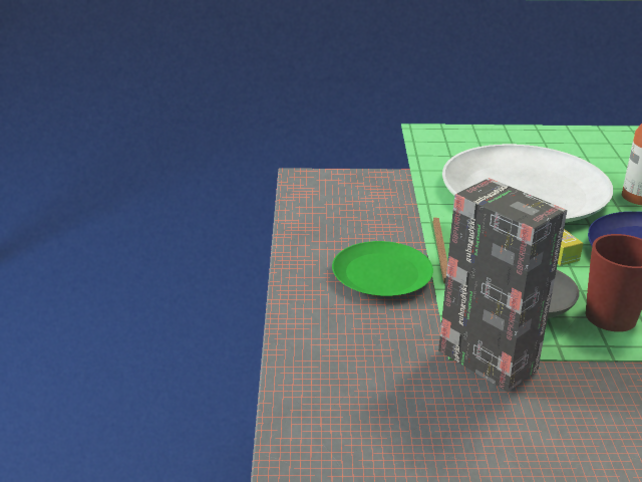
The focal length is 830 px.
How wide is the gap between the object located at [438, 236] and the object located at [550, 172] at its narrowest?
48 mm.
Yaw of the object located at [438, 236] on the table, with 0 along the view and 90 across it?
1°.
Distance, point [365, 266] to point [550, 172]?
425 mm.
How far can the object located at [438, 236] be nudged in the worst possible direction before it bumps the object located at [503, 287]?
101 mm.
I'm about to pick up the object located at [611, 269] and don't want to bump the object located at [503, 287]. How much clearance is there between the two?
112 mm.
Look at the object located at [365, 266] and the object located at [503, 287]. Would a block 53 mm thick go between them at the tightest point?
Yes.
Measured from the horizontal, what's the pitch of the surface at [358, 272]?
0°.
